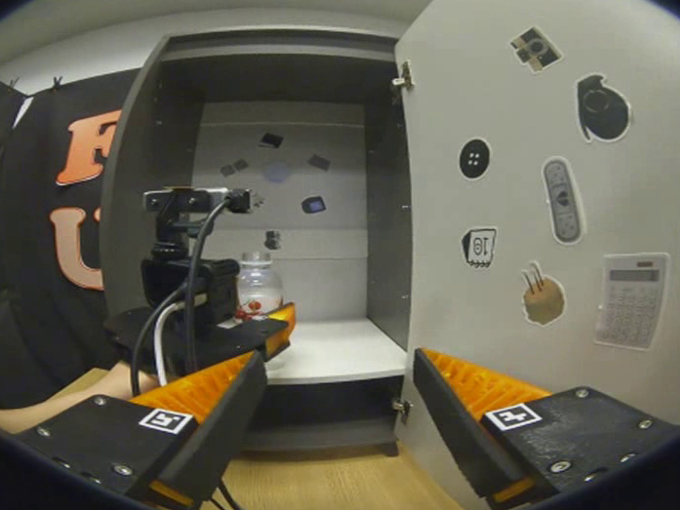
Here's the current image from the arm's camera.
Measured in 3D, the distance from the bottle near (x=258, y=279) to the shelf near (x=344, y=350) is two hundred twelve millimetres.
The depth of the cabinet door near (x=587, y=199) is one hundred twenty-four millimetres.
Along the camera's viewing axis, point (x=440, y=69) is two hundred fifty-six millimetres out.
